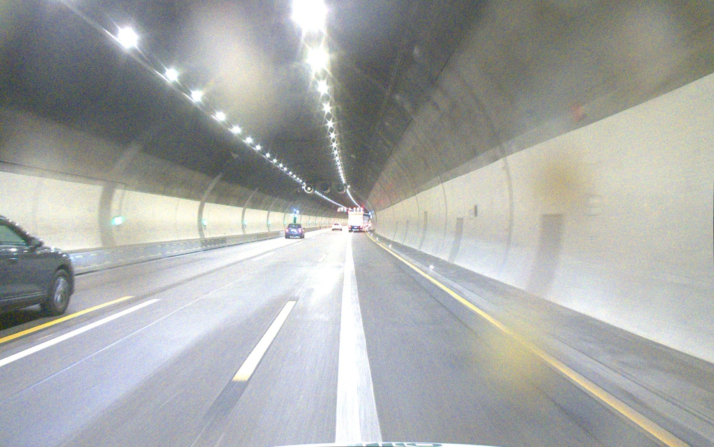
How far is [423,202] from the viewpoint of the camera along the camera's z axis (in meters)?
32.7

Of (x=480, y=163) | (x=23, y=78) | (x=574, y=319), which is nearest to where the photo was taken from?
(x=574, y=319)

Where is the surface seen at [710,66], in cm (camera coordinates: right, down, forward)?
(380, -160, 658)

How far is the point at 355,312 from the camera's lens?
10.3 m

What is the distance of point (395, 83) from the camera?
20.8 meters

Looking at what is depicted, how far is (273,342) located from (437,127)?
14.3 metres

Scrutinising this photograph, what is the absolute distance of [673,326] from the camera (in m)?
7.19

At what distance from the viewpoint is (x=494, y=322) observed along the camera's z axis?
31.0 ft

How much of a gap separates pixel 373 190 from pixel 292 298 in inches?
2253

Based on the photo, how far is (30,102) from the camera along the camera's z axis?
20.5 m

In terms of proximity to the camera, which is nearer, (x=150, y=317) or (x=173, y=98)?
(x=150, y=317)

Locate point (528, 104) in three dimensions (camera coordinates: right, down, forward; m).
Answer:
(3.38, -2.23, 12.24)

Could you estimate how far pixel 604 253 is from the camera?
31.4 ft

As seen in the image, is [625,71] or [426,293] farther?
[426,293]

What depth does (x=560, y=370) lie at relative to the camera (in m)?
6.35

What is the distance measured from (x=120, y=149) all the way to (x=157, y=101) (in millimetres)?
3408

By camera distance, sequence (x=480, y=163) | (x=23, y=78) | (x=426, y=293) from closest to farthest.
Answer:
(x=426, y=293)
(x=480, y=163)
(x=23, y=78)

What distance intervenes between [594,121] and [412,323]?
4253 mm

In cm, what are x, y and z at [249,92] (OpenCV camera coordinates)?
(-610, -654, 3241)

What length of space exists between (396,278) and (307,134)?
1245 inches

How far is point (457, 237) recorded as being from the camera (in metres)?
22.3

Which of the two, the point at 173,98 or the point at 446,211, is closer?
the point at 446,211

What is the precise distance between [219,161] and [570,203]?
39087mm
